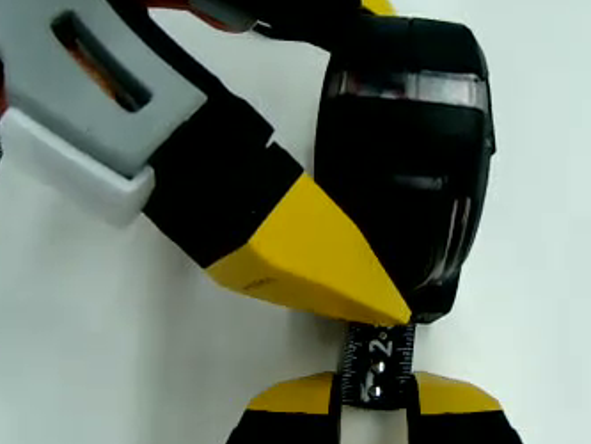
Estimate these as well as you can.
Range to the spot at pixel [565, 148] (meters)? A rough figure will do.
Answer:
0.15 m.
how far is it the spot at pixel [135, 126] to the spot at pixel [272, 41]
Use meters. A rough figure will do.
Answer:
0.19 m.
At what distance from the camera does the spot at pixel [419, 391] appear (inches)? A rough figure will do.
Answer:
3 in.
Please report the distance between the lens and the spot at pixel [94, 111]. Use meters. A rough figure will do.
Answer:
0.05 m.
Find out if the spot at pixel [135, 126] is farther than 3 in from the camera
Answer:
Nope.
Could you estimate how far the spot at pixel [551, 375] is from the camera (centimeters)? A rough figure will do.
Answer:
11 cm.
